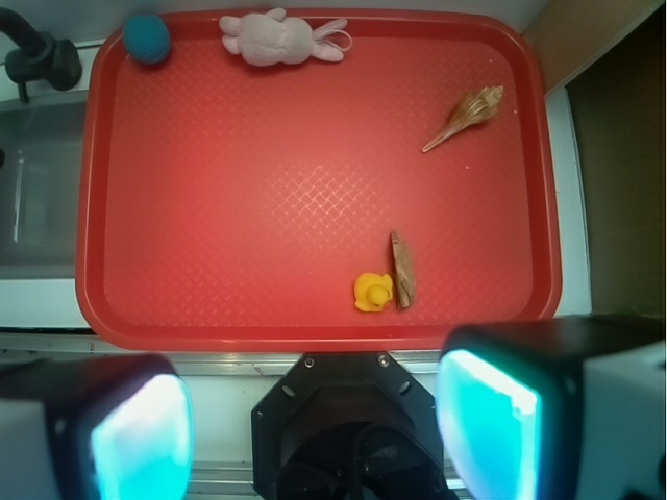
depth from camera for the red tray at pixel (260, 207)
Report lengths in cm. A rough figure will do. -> 30 cm
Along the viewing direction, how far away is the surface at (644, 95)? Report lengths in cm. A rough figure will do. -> 24 cm
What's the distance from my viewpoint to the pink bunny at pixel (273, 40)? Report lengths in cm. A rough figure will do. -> 28 cm
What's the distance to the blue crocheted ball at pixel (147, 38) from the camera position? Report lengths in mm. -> 278 mm
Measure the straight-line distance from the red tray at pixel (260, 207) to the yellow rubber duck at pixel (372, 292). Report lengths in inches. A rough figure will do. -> 5 in
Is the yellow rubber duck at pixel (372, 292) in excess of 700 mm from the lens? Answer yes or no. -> no
